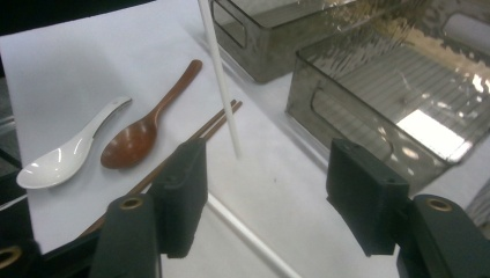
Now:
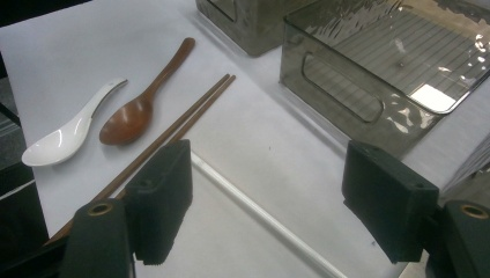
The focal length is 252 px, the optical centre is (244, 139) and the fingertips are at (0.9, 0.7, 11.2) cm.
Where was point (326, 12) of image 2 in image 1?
[336, 46]
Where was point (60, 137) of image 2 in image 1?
[59, 156]
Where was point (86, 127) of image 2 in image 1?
[86, 148]
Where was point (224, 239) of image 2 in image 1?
out of view
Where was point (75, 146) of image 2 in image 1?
[75, 168]
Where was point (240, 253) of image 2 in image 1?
out of view
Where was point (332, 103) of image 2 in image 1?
[337, 137]
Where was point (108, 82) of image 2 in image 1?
[112, 101]
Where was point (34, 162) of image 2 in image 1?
[29, 184]
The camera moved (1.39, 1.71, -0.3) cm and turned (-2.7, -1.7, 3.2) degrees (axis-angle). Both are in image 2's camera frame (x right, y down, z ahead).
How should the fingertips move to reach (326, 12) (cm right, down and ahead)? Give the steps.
In image 1: (336, 46)
Lens distortion: small
With the camera's turn undone = (336, 46) rotated by (2.7, 1.7, -3.2) degrees = (341, 26)
Shift in x = 341 - 326 = 15 px
Pixels from centre = 341 - 244 = 97 px
Depth = (focal length · move right - pixels from centre · move ahead) / shift = (252 · 1.39 - 97 · (-0.3)) / 15 = (350.28 - (-29.1)) / 15 = 379.38 / 15 = 25.3 cm
Right of the camera ≈ 8.3 cm
Down from the camera ≈ -12.9 cm
From the fingertips = (right, down, depth) - fingertips = (8.3, -12.9, 25.3) - (0.9, 0.7, 11.2) = (7.4, -13.6, 14.1) cm
Between the fingers? no
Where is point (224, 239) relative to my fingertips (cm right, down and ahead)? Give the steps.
In image 1: out of view, so can't triangulate
Estimated depth ≈ 19.7 cm
Right of the camera = (x - centre x) · depth / focal length = (224 - 244) · 19.7 / 252 = -1.6 cm
Down from the camera = (y - centre y) · depth / focal length = (239 - 139) · 19.7 / 252 = 7.8 cm
From the fingertips = (right, down, depth) - fingertips = (-1.6, 7.8, 19.7) - (0.9, 0.7, 11.2) = (-2.5, 7.1, 8.5) cm
Between the fingers? no
